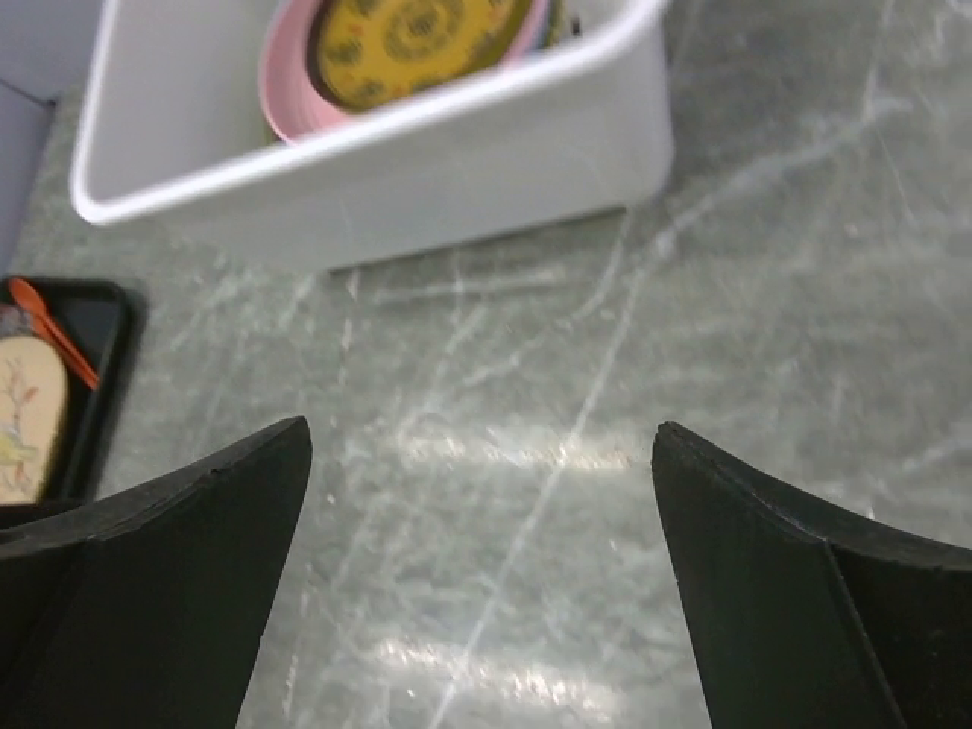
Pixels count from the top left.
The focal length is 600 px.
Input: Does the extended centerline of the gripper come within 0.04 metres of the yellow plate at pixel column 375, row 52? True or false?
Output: false
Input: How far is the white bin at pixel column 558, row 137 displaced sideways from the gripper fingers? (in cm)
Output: 3.2 centimetres right
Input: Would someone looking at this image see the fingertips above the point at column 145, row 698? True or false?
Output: true
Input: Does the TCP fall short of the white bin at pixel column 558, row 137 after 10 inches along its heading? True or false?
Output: false
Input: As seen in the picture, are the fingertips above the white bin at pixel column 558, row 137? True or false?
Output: false
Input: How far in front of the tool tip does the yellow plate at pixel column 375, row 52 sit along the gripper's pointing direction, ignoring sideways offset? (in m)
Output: 0.308 metres
